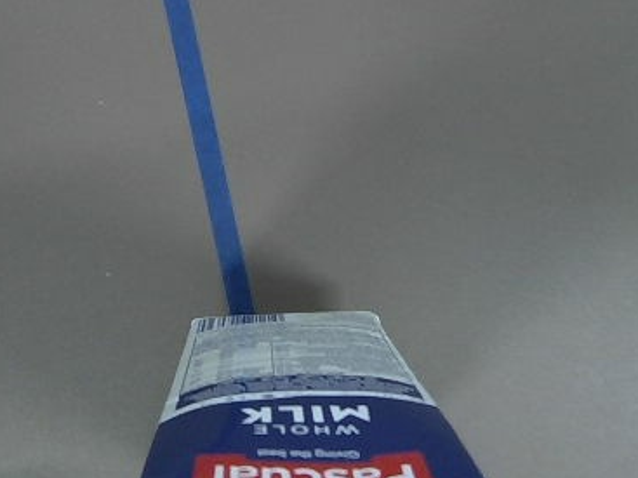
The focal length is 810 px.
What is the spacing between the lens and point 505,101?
0.32 m

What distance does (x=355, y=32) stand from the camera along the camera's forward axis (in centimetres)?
30.9

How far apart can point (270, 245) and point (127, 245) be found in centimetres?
5.6

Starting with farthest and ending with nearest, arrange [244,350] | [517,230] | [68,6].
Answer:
1. [517,230]
2. [68,6]
3. [244,350]

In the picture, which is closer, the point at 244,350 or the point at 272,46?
the point at 244,350

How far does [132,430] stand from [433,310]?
0.13 m

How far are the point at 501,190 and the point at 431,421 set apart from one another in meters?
0.14

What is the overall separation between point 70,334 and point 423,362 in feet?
0.46

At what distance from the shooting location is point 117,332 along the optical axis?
0.32 meters

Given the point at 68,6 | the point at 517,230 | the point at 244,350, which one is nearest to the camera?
the point at 244,350

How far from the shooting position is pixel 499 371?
0.33 m

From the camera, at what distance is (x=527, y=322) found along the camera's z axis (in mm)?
326

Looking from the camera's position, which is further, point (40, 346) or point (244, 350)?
point (40, 346)

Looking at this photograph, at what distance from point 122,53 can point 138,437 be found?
0.15 metres

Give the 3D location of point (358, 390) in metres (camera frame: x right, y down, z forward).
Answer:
(0.010, 0.039, 0.213)

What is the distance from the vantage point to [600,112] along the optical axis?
0.32 m

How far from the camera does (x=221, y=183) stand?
31.1 centimetres

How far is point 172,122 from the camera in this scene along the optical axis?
30.8 centimetres

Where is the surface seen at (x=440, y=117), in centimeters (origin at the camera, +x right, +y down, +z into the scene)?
(4.7, -4.7, 31.4)

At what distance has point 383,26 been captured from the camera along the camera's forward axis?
0.31m

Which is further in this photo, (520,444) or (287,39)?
(520,444)

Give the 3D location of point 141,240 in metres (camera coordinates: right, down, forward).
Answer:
(-0.069, 0.001, 0.313)

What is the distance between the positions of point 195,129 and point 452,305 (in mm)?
122
